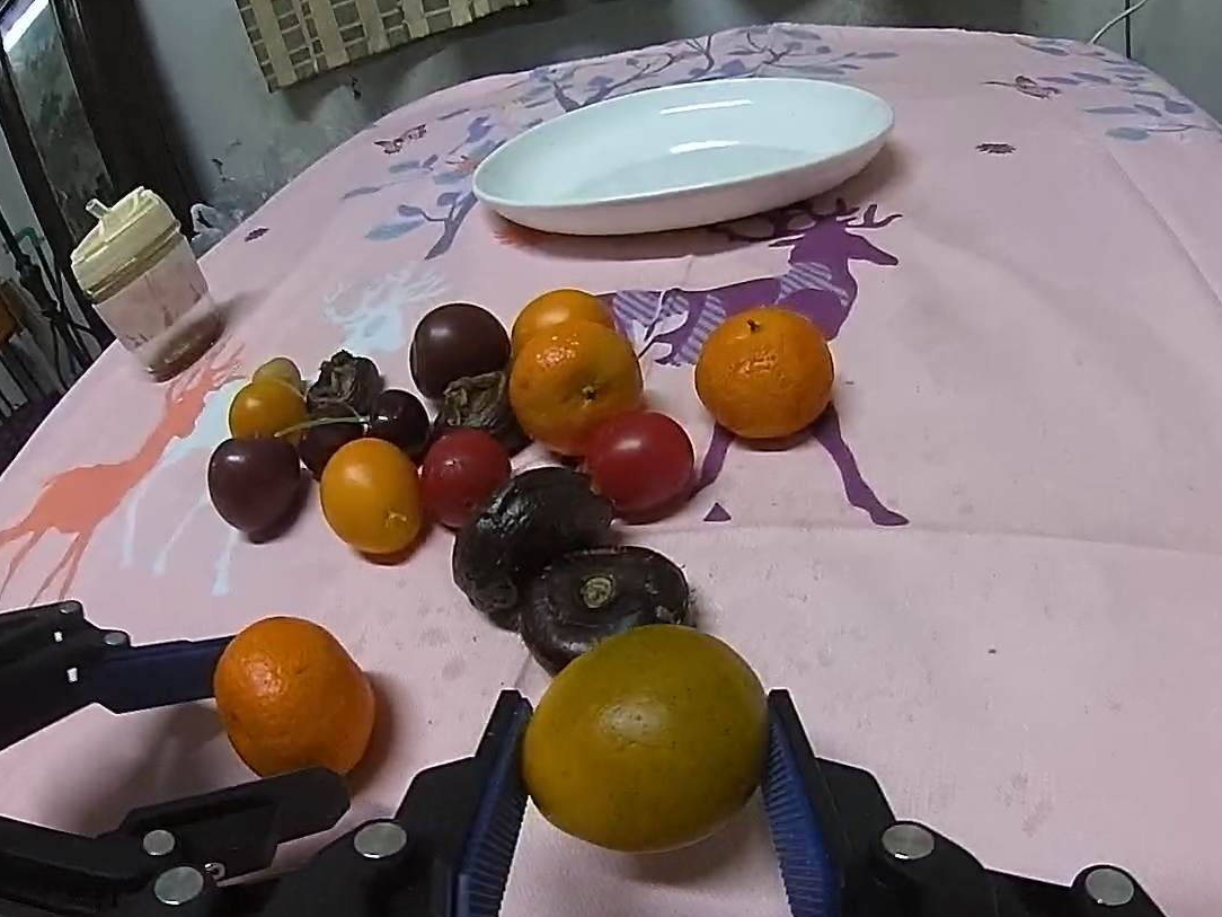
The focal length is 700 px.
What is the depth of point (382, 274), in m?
0.381
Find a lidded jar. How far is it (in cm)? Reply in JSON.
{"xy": [144, 283], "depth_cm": 33.7}
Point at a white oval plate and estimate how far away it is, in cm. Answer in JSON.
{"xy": [685, 151], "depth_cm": 40.7}
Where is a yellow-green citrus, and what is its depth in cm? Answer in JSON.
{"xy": [644, 734], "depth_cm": 9.7}
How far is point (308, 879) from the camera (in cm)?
6.7
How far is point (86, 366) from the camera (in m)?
1.622
